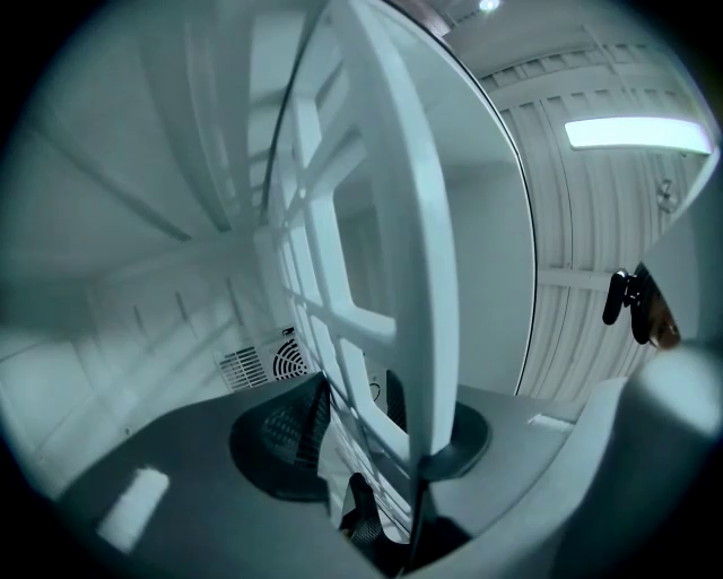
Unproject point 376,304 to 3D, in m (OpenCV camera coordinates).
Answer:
(0.022, 0.023, 0.233)

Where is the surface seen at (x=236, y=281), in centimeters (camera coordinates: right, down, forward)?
(-13.7, -0.8, 16.3)

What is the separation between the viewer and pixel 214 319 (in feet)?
0.498

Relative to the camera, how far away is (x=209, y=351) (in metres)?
0.149

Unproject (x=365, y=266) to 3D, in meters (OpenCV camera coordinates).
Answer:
(0.006, -0.030, 0.231)

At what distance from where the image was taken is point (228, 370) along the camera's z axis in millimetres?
161

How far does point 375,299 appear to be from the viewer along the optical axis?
0.232 metres

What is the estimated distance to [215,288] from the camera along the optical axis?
0.151m

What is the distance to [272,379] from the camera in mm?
187

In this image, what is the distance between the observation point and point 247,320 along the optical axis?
6.74 inches

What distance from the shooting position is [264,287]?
181mm

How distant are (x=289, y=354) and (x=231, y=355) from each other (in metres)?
0.071

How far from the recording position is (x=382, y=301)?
8.97 inches

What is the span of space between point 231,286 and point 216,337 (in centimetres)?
6.1

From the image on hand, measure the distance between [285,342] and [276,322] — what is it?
1.06 inches
